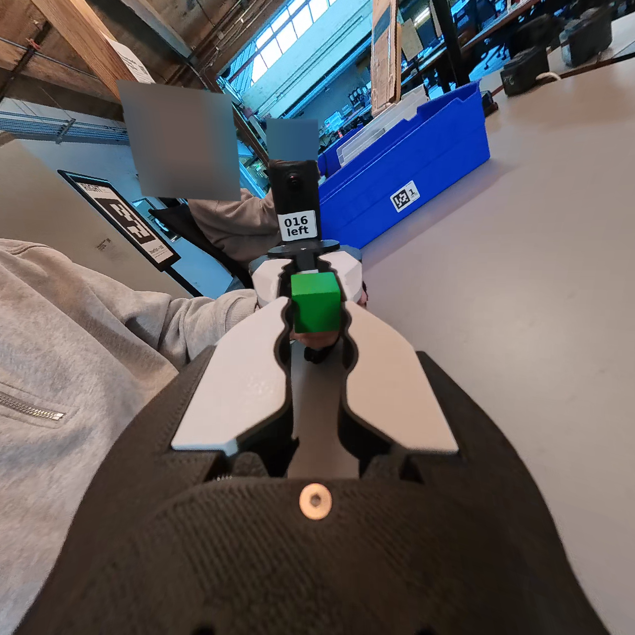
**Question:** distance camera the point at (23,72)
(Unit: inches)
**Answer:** I'd say 109.5 in.

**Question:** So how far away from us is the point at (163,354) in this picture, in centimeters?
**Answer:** The depth is 40.0 cm.

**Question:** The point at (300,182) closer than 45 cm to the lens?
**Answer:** Yes

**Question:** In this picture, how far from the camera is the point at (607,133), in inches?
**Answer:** Roughly 11.0 in from the viewpoint.

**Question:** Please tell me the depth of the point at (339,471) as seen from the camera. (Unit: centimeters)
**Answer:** Approximately 19.4 cm.

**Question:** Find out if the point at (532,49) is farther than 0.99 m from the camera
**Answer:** No

